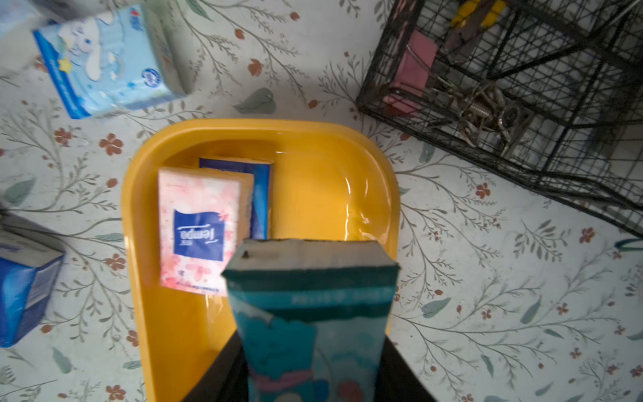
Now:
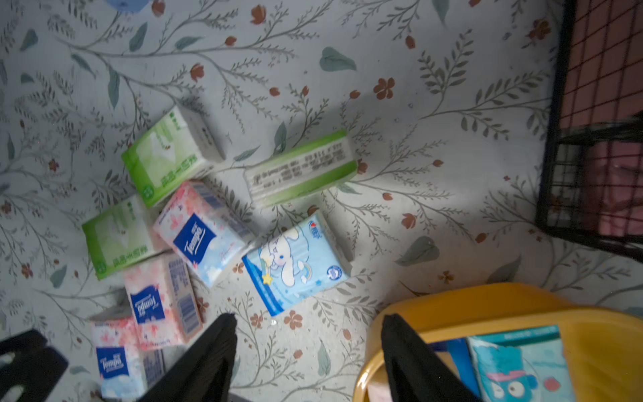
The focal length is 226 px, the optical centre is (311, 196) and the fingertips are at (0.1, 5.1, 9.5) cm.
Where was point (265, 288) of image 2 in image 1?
[61, 76]
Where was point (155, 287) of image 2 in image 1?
out of view
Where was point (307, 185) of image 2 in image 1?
out of view
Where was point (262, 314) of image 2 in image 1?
[71, 130]
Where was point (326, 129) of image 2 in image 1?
out of view
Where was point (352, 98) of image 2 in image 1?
out of view
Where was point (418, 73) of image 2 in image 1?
out of view
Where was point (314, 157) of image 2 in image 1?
out of view
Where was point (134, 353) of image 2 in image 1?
out of view
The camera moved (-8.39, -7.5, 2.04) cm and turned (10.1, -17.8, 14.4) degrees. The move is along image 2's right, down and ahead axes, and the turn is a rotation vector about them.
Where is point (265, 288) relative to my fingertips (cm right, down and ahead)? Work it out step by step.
Same point in image 1: (61, 76)
Lens distortion: small, but non-square pixels can throw off triangulation
Estimated depth: about 18.3 cm
Right of the camera: about -3.8 cm
Down from the camera: about 6.9 cm
From the fingertips = (right, down, depth) - fingertips = (-3.8, 6.9, 18.3) - (0.1, 5.1, 9.5) = (-3.9, 1.8, 8.8) cm
If I closed now, would that point be between the fingertips? no
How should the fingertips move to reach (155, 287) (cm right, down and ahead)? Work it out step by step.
Same point in image 1: out of view, so can't triangulate
Estimated depth: about 20.0 cm
Right of the camera: about -13.8 cm
Down from the camera: about 7.5 cm
From the fingertips = (right, down, depth) - fingertips = (-13.8, 7.5, 20.0) - (0.1, 5.1, 9.5) = (-13.9, 2.4, 10.5) cm
If I closed now, would that point be between the fingertips? no
